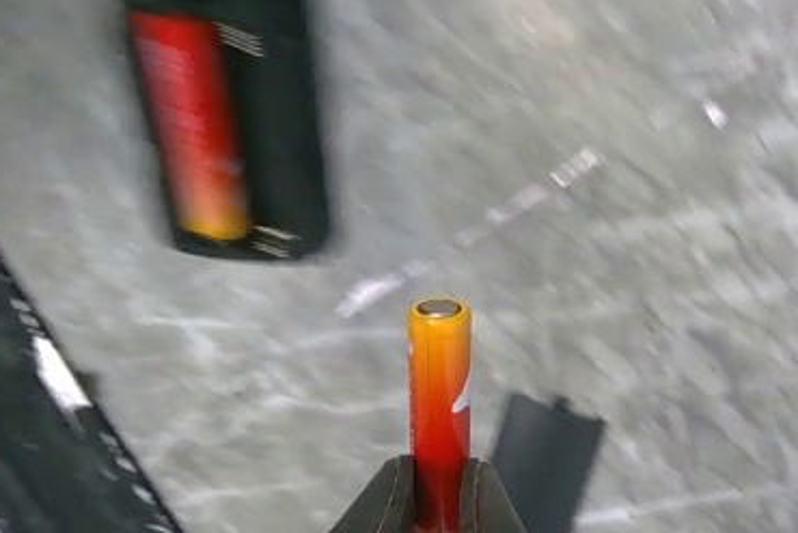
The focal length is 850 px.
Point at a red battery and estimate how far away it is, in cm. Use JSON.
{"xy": [177, 44], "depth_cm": 14.5}
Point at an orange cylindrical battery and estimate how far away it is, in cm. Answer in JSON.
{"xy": [441, 322], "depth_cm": 13.3}
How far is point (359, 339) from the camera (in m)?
0.321
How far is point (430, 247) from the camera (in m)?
0.314
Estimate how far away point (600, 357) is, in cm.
31.6
